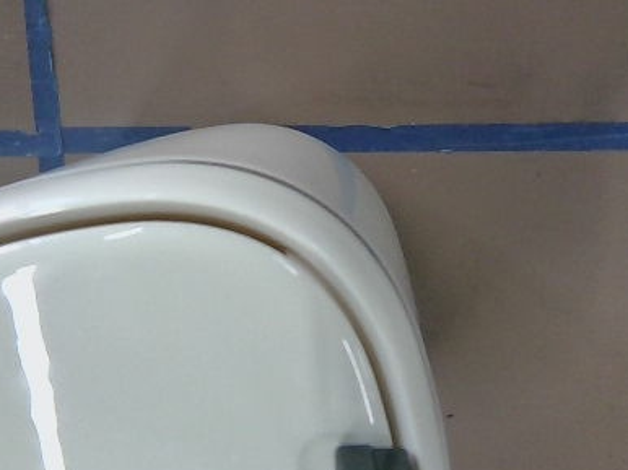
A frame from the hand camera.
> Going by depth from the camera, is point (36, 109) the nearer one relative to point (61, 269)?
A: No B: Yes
A
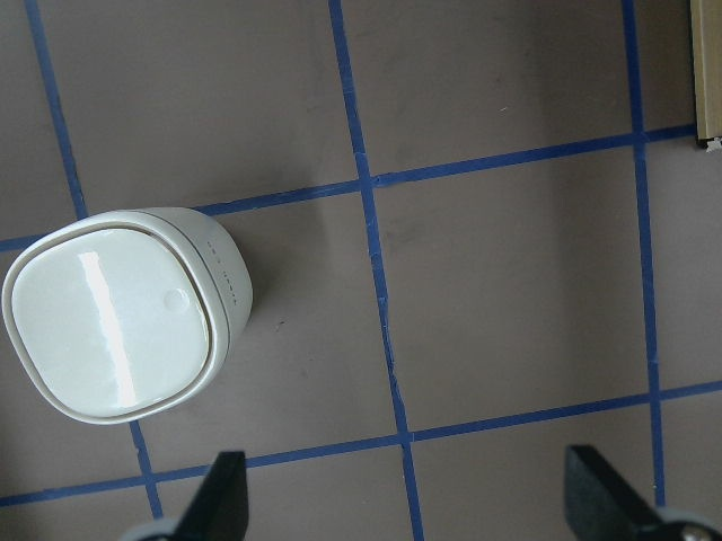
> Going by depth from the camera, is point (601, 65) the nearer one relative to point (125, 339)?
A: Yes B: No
B
